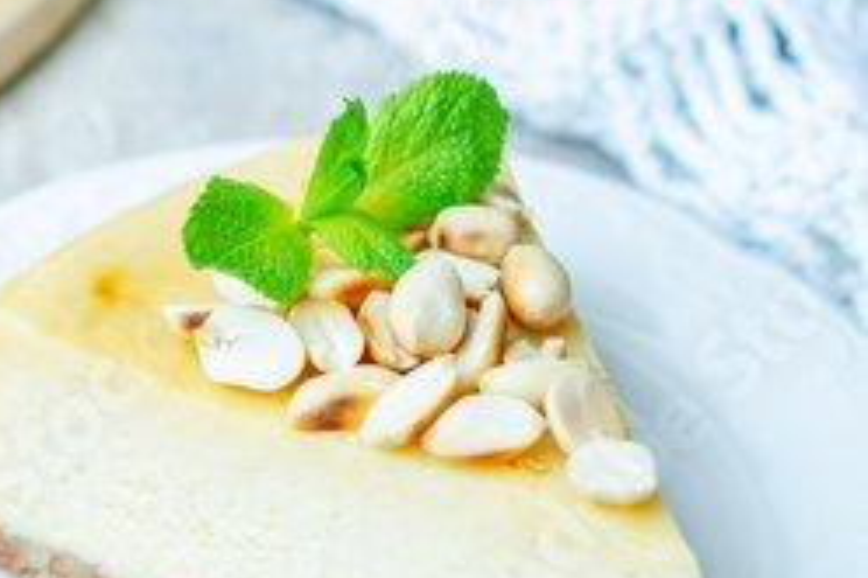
Could you tell me the width of the green mint leaf at (432, 148)? (in m) Number only.
0.02

Any idea how far the slice of cheesecake at (330, 509) is from the mint sprig at (358, 187)? (in m) Number only.
0.04

Please tell me how long the mint sprig at (358, 187) is. (in m) Number only.
0.04

